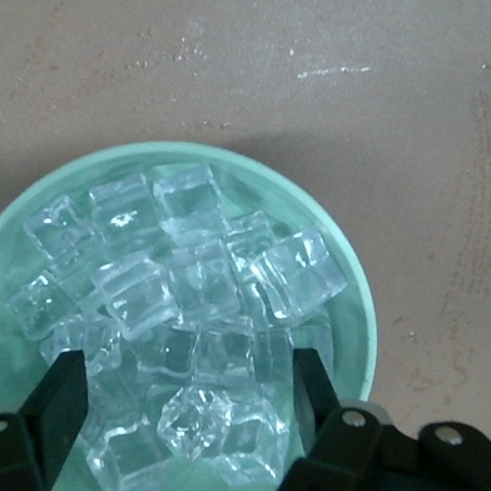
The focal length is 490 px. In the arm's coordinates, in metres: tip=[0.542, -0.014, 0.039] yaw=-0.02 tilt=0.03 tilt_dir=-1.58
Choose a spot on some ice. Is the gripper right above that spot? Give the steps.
Ice: pixel (170, 304)
Going straight down, the gripper lands at: (189, 360)
Offset right in the image ~ -0.005 m
Offset up in the image ~ 0.020 m
Image right, in the arm's axes = (cos(yaw), sin(yaw)) = (cos(-0.02), sin(-0.02)) = (1.000, -0.020)
Image up, in the arm's axes = (-sin(yaw), cos(yaw)) = (0.020, 1.000)
Move = offset right * image right + offset up * image up = -0.005 * (1.000, -0.020) + 0.020 * (0.020, 1.000) = (-0.005, 0.020) m
New position = tip + move = (0.542, -0.014) + (-0.005, 0.020) = (0.537, 0.006) m
Distance to move = sqrt((-0.005)**2 + 0.020**2) = 0.021 m
Lined up (within 0.02 m)? 0.021 >= 0.02, so no
